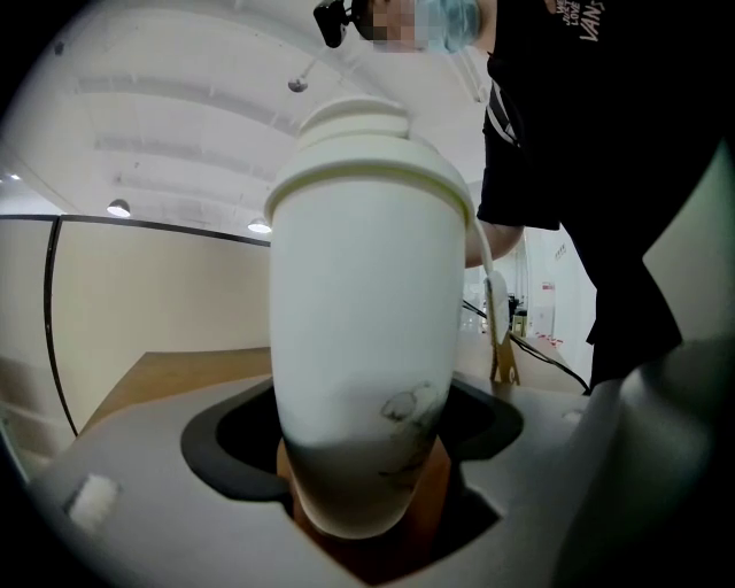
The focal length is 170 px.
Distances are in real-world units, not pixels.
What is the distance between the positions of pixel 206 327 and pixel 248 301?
4.60 inches

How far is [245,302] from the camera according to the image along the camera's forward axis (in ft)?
1.211

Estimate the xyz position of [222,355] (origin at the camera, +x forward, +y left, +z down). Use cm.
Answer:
(29.6, 30.4, 13.6)

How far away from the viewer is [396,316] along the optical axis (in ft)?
0.180

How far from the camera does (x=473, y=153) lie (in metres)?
1.599

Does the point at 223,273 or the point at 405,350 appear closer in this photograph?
the point at 405,350

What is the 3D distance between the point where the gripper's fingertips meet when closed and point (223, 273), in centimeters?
41.0

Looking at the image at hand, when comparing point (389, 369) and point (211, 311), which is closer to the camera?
point (389, 369)

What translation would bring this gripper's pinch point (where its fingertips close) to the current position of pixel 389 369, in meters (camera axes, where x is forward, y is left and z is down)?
(-0.054, 0.000, -0.027)

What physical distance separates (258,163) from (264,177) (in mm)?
413

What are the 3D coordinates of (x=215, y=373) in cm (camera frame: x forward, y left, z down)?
(21.4, 24.4, 13.4)

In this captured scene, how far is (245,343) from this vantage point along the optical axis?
0.365 m

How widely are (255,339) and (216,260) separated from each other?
0.212m

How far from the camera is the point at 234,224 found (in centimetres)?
434.3

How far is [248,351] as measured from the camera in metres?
0.347

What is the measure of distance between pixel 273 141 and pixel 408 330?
4.030 m

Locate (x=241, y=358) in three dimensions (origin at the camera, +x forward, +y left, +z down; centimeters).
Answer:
(30.2, 25.5, 14.0)

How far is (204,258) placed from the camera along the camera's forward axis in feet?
0.983

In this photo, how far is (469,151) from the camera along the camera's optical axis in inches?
64.21

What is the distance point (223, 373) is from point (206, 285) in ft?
0.679

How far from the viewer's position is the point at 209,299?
1.015 feet

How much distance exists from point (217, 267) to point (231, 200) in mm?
5116

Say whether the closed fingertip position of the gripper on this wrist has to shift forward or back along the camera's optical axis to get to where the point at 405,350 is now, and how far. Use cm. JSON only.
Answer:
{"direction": "back", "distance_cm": 5.4}
